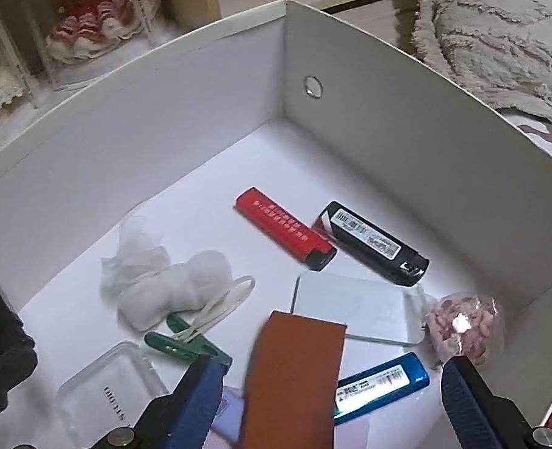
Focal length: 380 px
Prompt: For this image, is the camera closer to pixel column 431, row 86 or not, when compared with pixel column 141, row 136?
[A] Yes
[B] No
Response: [A]

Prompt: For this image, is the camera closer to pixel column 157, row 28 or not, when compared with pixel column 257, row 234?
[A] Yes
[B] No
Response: [B]

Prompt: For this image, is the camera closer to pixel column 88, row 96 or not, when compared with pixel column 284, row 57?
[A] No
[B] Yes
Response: [B]

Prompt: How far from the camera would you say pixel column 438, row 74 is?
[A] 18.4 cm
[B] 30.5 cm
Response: [A]

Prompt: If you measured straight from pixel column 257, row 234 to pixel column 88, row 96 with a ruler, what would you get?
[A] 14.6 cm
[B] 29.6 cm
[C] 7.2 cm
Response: [A]

